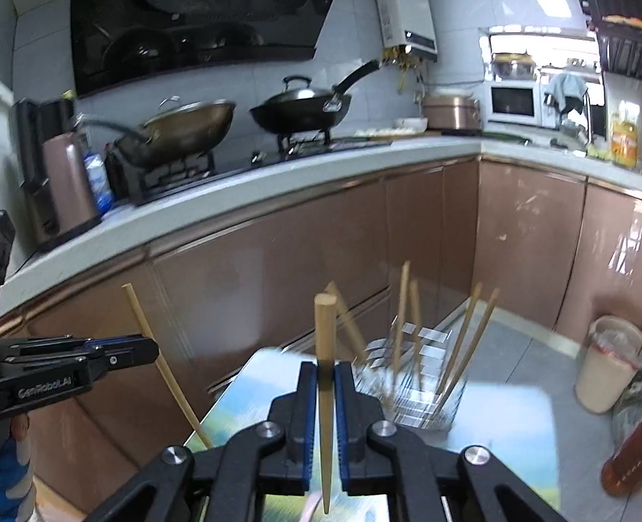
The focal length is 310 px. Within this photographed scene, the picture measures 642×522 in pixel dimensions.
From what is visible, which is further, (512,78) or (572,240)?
(512,78)

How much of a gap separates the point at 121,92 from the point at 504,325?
1.778 m

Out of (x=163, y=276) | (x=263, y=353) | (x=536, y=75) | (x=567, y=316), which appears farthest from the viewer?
(x=536, y=75)

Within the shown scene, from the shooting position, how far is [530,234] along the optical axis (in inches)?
38.03

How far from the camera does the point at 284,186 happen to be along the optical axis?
1.828 ft

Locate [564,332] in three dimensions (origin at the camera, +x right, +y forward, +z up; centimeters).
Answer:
(100.2, 92.7, -26.5)

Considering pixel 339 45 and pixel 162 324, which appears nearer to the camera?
pixel 162 324

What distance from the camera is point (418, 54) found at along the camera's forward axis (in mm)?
1277

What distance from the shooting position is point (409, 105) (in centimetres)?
150.2

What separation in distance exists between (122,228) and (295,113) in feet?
1.852

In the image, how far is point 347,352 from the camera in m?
0.813

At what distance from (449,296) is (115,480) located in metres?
1.296

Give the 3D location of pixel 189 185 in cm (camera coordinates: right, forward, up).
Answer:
(-25.6, 54.7, 15.1)

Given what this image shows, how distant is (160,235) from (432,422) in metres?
0.485

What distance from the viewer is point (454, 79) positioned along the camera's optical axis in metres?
1.404

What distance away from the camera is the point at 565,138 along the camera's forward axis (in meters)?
1.037

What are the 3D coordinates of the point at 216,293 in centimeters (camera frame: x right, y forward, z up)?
(-19.3, 53.6, -5.8)

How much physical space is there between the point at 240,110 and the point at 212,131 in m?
0.441

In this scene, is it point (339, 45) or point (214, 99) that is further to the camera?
point (339, 45)

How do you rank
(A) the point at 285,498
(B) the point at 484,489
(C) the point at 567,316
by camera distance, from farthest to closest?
(C) the point at 567,316, (A) the point at 285,498, (B) the point at 484,489

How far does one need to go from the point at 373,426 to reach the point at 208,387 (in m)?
0.597

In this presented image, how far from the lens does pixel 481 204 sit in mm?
1108

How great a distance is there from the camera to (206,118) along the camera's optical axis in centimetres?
58.6
